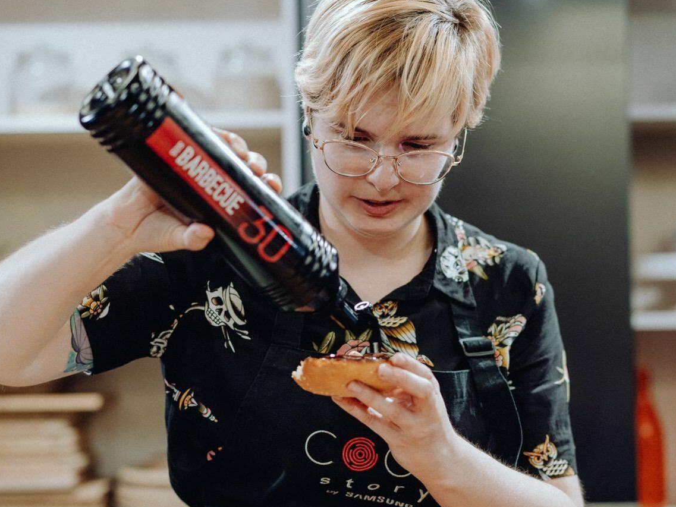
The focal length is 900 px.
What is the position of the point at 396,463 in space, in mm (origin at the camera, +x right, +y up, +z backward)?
(70, -253, -1073)

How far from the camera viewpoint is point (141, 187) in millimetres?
822

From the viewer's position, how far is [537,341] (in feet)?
3.74

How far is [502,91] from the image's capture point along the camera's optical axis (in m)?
1.99

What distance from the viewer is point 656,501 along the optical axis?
2.21 metres

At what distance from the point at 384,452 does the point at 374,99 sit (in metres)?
0.42

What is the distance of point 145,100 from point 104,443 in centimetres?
188

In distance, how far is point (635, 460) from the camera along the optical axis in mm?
1922

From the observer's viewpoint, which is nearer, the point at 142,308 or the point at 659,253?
the point at 142,308

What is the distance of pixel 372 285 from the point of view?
1128mm

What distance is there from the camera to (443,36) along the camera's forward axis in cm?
99

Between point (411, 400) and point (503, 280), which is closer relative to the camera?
point (411, 400)

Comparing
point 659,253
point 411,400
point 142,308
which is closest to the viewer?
point 411,400

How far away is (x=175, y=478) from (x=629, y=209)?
1256 mm

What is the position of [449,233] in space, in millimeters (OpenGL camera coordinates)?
(148, 26, -1191)

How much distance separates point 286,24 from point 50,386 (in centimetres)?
110

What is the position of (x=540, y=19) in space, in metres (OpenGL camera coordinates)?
(0.45, 0.51, -1.99)

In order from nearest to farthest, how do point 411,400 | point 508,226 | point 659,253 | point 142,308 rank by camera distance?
point 411,400 < point 142,308 < point 508,226 < point 659,253

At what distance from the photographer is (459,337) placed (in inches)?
43.4

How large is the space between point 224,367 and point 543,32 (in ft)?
4.05

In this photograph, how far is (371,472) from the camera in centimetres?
107

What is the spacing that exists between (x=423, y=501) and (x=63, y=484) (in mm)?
1280

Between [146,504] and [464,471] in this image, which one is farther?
[146,504]
